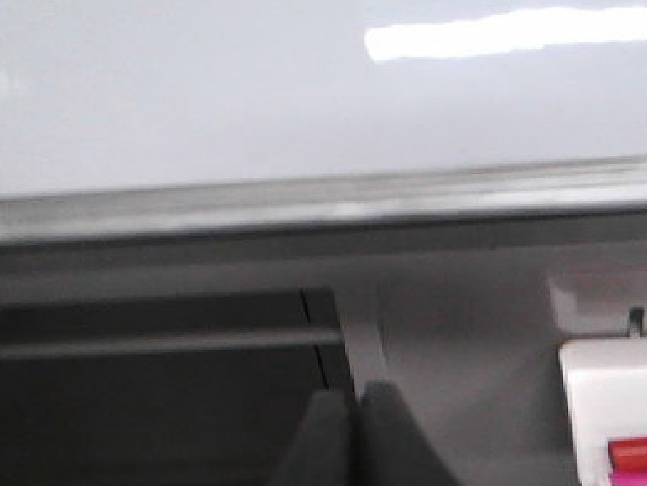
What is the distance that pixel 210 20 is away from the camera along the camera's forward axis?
32.2cm

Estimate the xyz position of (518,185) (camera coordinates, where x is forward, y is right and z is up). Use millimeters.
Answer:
(314, 76, 22)

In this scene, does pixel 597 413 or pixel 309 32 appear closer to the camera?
pixel 309 32

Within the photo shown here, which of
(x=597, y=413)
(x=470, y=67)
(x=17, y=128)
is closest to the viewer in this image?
(x=470, y=67)

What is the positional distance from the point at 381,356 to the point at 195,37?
190mm

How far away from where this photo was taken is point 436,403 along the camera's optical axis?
45.0 cm

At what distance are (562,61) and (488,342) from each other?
16.4cm

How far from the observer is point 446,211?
1.045 feet

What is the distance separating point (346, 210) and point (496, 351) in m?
0.140

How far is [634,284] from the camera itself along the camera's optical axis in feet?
1.228

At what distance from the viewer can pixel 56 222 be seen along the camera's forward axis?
350mm

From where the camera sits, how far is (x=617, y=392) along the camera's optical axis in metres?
0.393

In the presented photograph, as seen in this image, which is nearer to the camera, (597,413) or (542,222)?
(542,222)

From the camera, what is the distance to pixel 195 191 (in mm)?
341

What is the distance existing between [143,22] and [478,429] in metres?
0.285

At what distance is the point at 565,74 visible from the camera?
0.302 metres

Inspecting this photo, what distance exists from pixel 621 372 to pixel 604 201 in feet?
0.408

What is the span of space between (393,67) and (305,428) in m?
0.232

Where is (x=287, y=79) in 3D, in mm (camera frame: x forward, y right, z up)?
(322, -14, 64)

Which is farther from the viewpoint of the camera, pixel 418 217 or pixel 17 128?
pixel 17 128

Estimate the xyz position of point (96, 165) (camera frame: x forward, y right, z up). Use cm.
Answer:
(34.6, -9.4, 3.3)

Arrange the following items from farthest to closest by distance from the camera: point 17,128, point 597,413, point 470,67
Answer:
point 597,413
point 17,128
point 470,67

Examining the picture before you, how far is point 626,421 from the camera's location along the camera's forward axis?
1.272 ft
